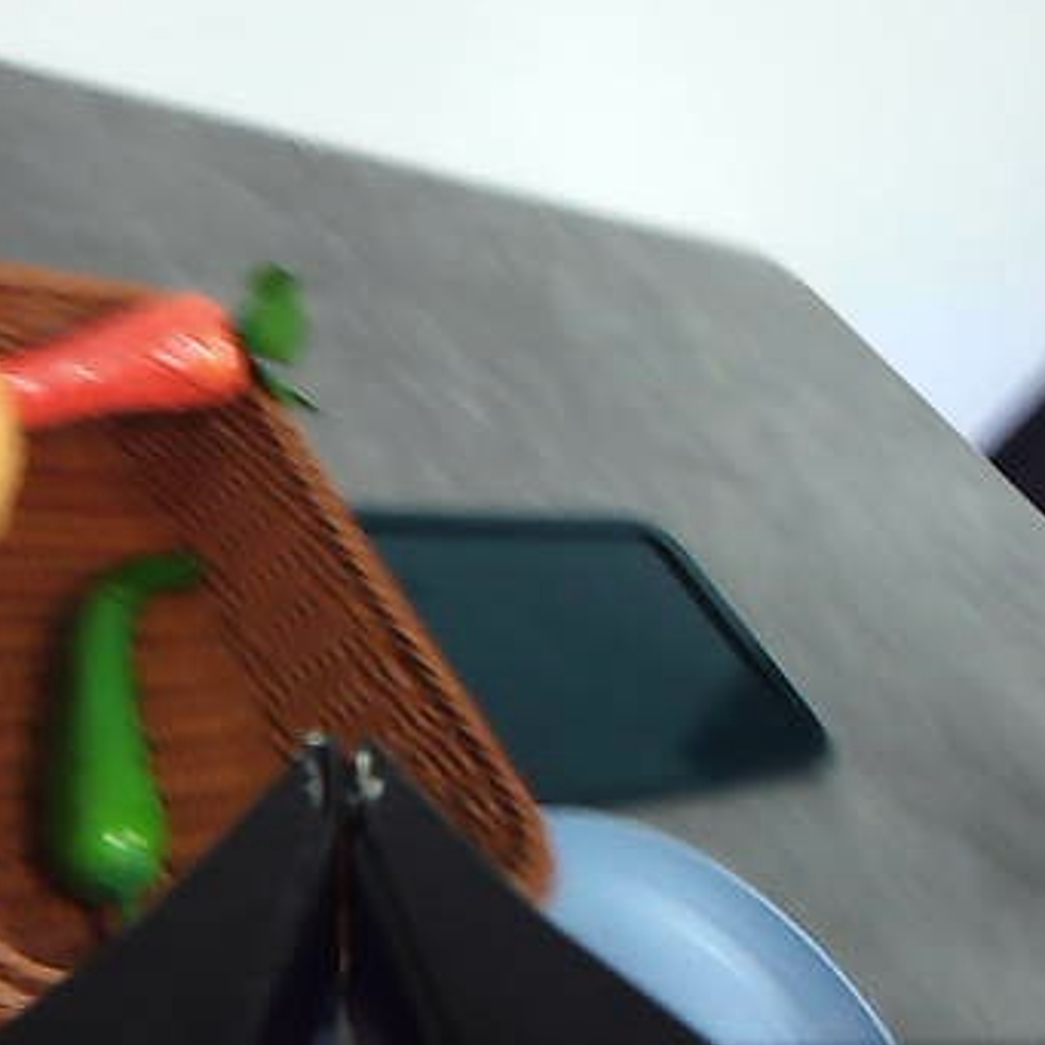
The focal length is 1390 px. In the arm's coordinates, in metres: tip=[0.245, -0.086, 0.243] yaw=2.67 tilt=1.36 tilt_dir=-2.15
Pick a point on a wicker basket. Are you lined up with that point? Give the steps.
Wicker basket: pixel (301, 635)
Where the gripper would land if lowered straight down: below the picture
Error right in the picture ≈ 0.077 m
Error up in the picture ≈ 0.272 m
Picture right, in the arm's axes = (cos(yaw), sin(yaw)) = (cos(2.67), sin(2.67)) = (-0.891, 0.454)
Picture up, in the arm's axes = (-sin(yaw), cos(yaw)) = (-0.454, -0.891)
Move = error right × picture right + error up × picture up = 0.077 × (-0.891, 0.454) + 0.272 × (-0.454, -0.891) = (-0.192, -0.207) m
Goal = tip + move = (0.245, -0.086) + (-0.192, -0.207) = (0.053, -0.293) m
Length of the move = √((-0.192)² + (-0.207)²) = 0.282 m
Lined up (within 0.02 m)? 0.282 ≥ 0.02, so no
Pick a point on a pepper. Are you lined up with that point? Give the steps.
Pepper: pixel (105, 804)
Where the gripper would land if lowered straight down: below the picture
Error right in the picture ≈ 0.021 m
Error up in the picture ≈ 0.168 m
Picture right, in the arm's axes = (cos(yaw), sin(yaw)) = (cos(2.67), sin(2.67)) = (-0.891, 0.454)
Picture up, in the arm's axes = (-sin(yaw), cos(yaw)) = (-0.454, -0.891)
Move = error right × picture right + error up × picture up = 0.021 × (-0.891, 0.454) + 0.168 × (-0.454, -0.891) = (-0.095, -0.140) m
Goal = tip + move = (0.245, -0.086) + (-0.095, -0.140) = (0.150, -0.226) m
Length of the move = √((-0.095)² + (-0.140)²) = 0.169 m
Lined up (within 0.02 m)? 0.169 ≥ 0.02, so no
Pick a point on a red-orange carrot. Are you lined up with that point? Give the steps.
Red-orange carrot: pixel (167, 353)
Where the gripper would land if lowered straight down: below the picture
Error right in the picture ≈ 0.004 m
Error up in the picture ≈ 0.350 m
Picture right, in the arm's axes = (cos(yaw), sin(yaw)) = (cos(2.67), sin(2.67)) = (-0.891, 0.454)
Picture up, in the arm's axes = (-sin(yaw), cos(yaw)) = (-0.454, -0.891)
Move = error right × picture right + error up × picture up = 0.004 × (-0.891, 0.454) + 0.350 × (-0.454, -0.891) = (-0.162, -0.310) m
Goal = tip + move = (0.245, -0.086) + (-0.162, -0.310) = (0.083, -0.396) m
Length of the move = √((-0.162)² + (-0.310)²) = 0.350 m
Lined up (within 0.02 m)? 0.350 ≥ 0.02, so no
